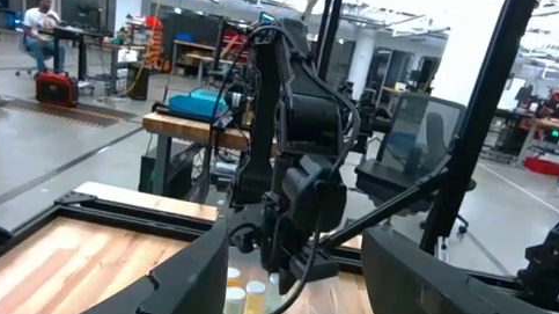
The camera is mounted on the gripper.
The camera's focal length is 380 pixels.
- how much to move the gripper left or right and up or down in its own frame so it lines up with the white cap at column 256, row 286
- 27 millimetres left and 260 millimetres down
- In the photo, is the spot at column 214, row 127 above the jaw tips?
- yes
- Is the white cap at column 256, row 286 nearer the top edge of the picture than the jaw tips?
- no
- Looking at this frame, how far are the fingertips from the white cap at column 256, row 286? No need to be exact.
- 432 millimetres
